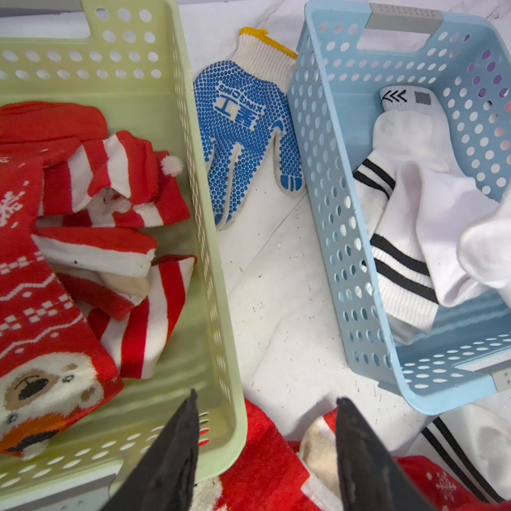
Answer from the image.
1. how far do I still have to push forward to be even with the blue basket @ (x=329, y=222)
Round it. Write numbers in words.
sixteen centimetres
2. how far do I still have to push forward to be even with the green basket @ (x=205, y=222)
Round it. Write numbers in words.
ten centimetres
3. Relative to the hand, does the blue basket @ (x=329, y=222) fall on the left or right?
right
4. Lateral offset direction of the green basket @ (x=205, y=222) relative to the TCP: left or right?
left
